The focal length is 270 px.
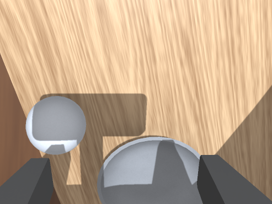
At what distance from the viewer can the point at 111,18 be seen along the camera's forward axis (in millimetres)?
195

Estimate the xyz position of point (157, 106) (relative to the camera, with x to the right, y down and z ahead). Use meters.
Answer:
(0.017, 0.004, 0.222)

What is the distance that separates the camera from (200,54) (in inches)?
8.16

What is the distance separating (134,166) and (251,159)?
0.104 meters

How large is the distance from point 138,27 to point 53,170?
14.3 cm

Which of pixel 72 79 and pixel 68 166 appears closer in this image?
pixel 72 79

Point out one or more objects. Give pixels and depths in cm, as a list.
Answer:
- ball (56,125): 18.0 cm
- bowl (151,182): 24.5 cm

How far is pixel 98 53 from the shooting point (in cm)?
20.4

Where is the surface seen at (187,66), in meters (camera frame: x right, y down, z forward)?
(0.039, -0.027, 0.210)

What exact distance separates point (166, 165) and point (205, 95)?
69 millimetres

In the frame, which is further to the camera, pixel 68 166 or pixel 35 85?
pixel 68 166

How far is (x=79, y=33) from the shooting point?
19.8 centimetres

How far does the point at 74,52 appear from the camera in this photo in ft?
0.665

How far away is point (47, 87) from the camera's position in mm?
212

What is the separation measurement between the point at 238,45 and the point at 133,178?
0.140 metres

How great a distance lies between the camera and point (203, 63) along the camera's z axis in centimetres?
21.0

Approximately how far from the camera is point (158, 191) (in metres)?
0.249
